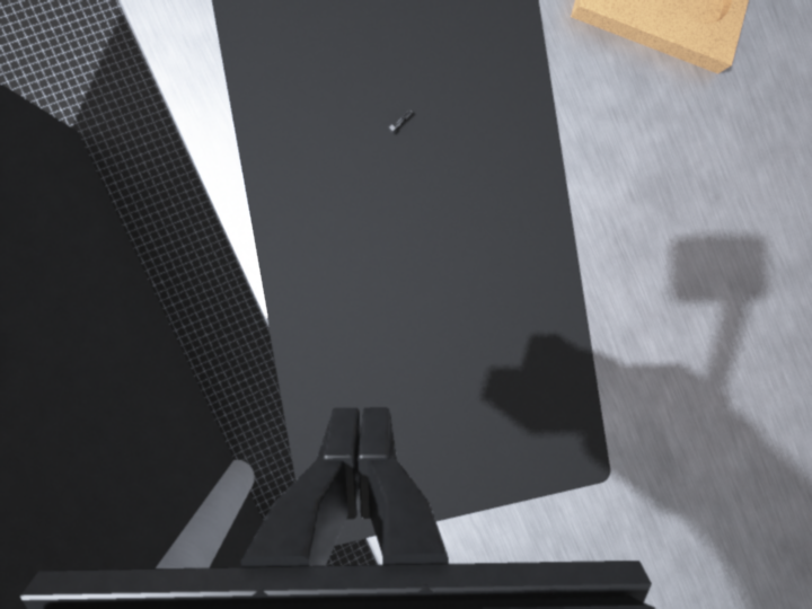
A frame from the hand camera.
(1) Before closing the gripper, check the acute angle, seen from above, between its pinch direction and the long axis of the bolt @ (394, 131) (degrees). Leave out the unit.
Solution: 44
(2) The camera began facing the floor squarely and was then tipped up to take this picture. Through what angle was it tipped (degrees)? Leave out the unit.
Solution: 7
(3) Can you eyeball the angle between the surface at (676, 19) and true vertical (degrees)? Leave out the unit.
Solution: 90
